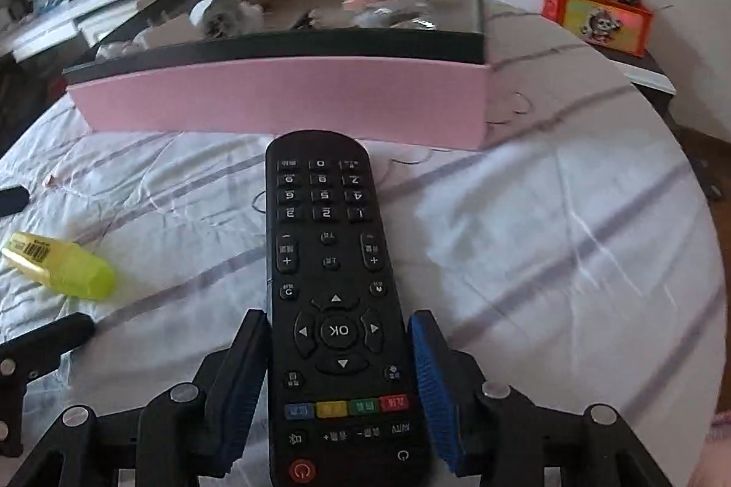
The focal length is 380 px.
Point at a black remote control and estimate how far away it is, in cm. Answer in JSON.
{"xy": [349, 441], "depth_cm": 8.9}
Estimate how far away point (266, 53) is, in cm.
16.1
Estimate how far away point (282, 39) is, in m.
0.154
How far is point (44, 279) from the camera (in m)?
0.145
